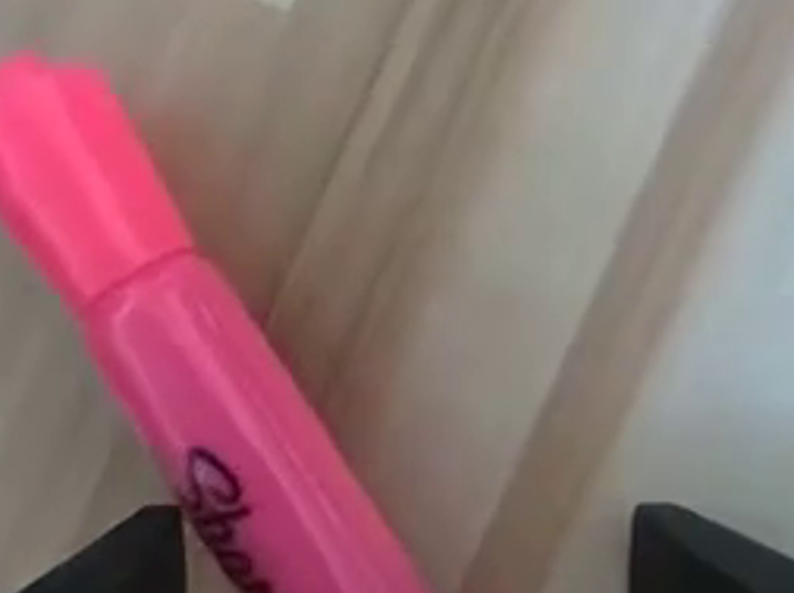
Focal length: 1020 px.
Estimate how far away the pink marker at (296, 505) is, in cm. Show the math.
True size ≈ 1.4 cm
Opposite edges: (216, 558), (351, 470)
Size in the image = √((351 − 216)² + (558 − 470)²) = 161 px
Depth = focal length × true size / size in the image = 1020 × 1.4 / 161 = 8.9 cm
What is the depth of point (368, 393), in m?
0.103
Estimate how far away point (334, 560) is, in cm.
8.8
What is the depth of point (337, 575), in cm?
8.8
